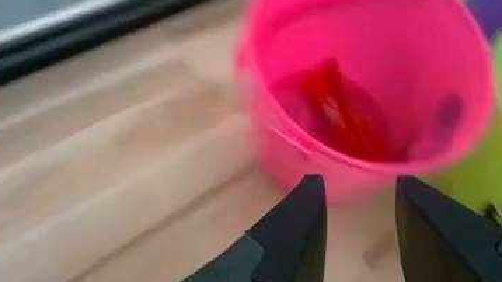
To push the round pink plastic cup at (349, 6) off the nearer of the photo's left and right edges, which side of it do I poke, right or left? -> left
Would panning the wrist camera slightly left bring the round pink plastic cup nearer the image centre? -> no
